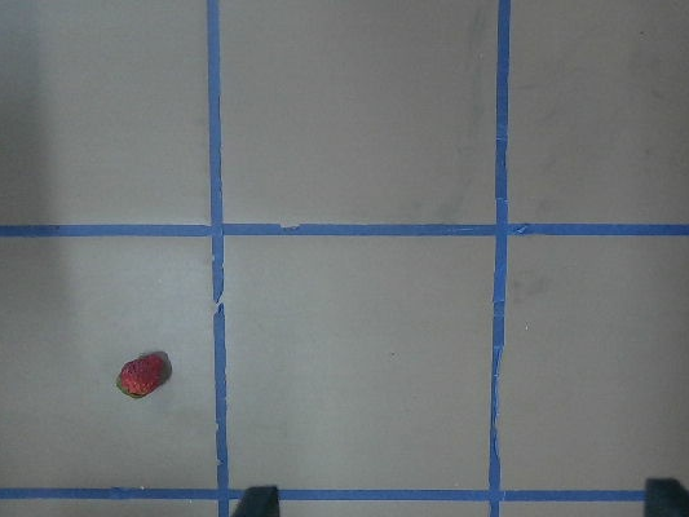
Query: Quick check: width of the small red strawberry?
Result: 30 millimetres
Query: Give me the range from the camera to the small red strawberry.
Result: 503 millimetres
